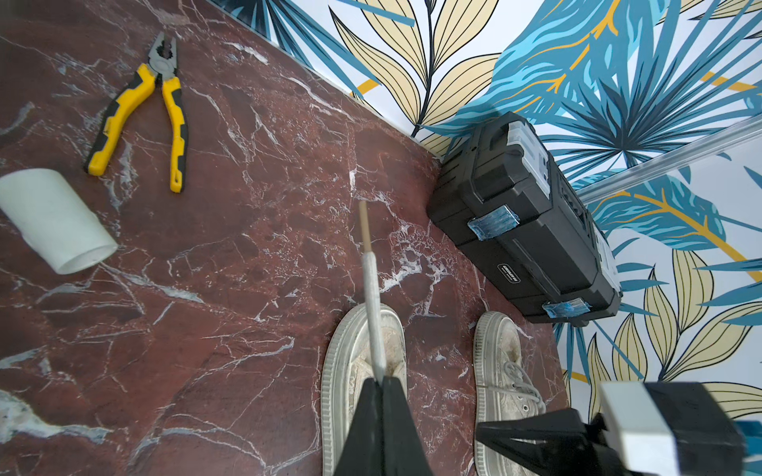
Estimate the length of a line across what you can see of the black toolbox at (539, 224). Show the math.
True span ~ 24.0 cm
Edges: (477, 267), (578, 199)
Apparent span = sqrt((578 - 477)**2 + (267 - 199)**2) = 122 px
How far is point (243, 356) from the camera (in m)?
0.265
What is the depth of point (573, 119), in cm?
57.4
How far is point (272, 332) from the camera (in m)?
0.288
